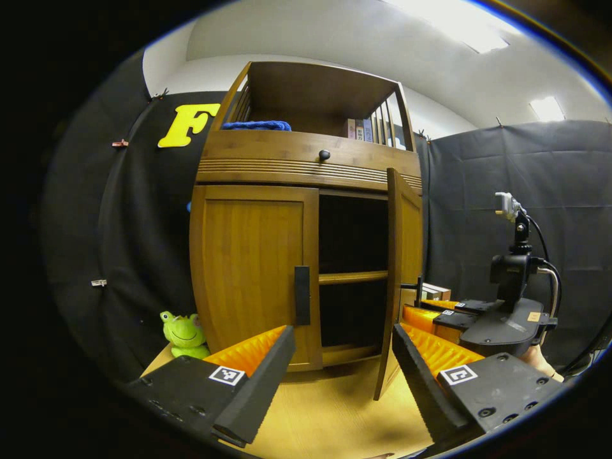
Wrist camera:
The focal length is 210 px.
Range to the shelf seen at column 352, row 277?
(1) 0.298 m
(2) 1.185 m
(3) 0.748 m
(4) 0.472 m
4

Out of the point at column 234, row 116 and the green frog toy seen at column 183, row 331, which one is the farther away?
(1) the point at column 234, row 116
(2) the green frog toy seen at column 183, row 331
1

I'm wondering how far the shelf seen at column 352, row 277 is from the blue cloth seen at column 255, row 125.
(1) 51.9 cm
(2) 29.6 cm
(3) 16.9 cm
1

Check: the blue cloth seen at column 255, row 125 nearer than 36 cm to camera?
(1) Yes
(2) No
2

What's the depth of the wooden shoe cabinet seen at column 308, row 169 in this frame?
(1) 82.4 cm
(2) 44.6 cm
2

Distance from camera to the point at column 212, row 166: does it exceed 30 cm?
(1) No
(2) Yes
2

